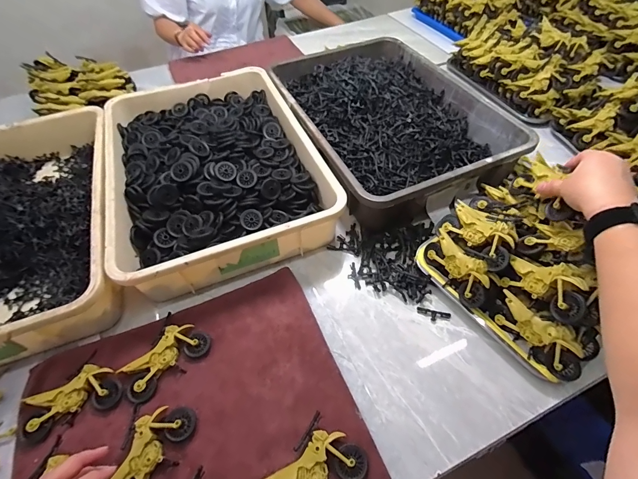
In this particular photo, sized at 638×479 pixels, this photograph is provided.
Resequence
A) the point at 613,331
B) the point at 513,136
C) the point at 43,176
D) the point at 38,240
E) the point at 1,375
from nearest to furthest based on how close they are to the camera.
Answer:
the point at 613,331 < the point at 1,375 < the point at 38,240 < the point at 513,136 < the point at 43,176

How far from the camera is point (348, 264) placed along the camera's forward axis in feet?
1.823

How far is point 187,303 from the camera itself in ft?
1.706

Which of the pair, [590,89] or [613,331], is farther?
[590,89]

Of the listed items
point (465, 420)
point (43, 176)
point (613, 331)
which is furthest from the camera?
point (43, 176)

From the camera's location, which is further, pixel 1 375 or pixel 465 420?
pixel 1 375

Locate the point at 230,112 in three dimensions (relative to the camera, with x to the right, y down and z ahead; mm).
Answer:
(-208, -298, 776)

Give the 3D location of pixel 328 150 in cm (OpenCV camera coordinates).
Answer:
(1.7, -15.8, 58.8)

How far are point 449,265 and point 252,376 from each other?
1.064ft

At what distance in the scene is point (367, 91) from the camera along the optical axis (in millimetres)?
716

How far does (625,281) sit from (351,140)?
1.663 ft

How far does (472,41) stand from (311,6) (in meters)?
0.815

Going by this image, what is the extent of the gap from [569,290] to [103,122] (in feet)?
2.758

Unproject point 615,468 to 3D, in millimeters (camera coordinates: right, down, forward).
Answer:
(232, 179, 259)

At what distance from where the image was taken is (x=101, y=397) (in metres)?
0.428

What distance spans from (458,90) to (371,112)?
0.198m

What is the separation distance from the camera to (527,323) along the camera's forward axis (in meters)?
0.435

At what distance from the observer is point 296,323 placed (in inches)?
19.20

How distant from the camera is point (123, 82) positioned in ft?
2.704

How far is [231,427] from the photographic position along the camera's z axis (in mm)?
413

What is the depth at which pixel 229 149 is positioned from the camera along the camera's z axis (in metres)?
0.618

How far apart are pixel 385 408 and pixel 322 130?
0.539 m
